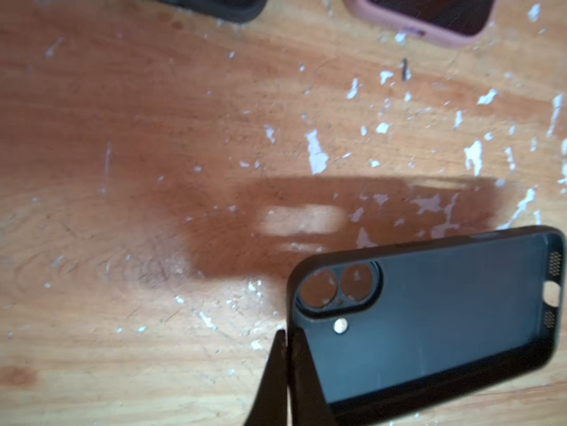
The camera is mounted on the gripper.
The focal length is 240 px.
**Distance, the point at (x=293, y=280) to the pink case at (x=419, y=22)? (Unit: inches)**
4.6 in

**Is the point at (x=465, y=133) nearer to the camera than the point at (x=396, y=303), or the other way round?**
the point at (x=396, y=303)

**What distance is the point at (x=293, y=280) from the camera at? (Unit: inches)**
3.6 in

